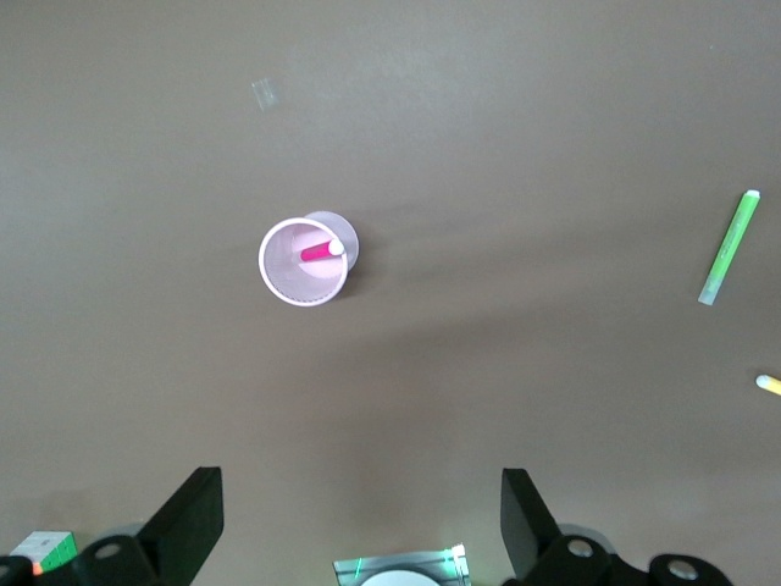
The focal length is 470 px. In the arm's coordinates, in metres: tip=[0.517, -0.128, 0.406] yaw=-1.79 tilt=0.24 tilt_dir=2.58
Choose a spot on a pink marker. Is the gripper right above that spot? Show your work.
Pink marker: pixel (332, 249)
Spot straight below the gripper: (413, 242)
Gap right in the image ≈ -0.073 m
Gap up in the image ≈ 0.015 m
Image right, in the arm's axes = (cos(yaw), sin(yaw)) = (cos(-1.79), sin(-1.79)) = (-0.217, -0.976)
Image up, in the arm's axes = (-sin(yaw), cos(yaw)) = (0.976, -0.217)
Move = gap right × image right + gap up × image up = -0.073 × (-0.217, -0.976) + 0.015 × (0.976, -0.217) = (0.030, 0.068) m
Goal = tip + move = (0.517, -0.128) + (0.030, 0.068) = (0.547, -0.060) m
Distance to move = √(0.030² + 0.068²) = 0.074 m
Lined up (within 0.02 m)? 0.074 ≥ 0.02, so no
